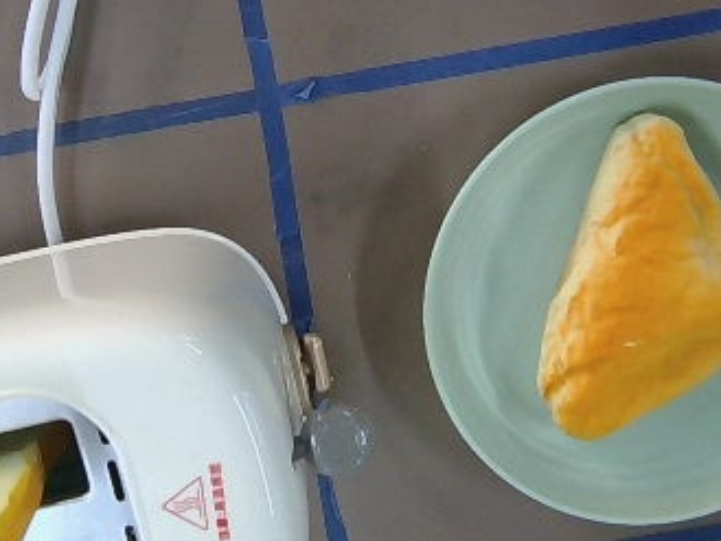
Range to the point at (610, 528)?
49.8 cm
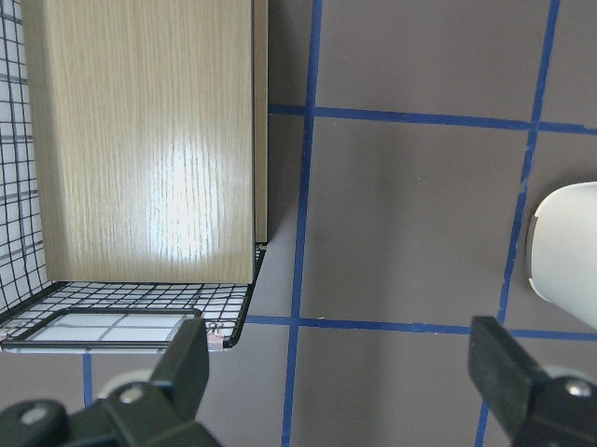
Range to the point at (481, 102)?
46.7 cm
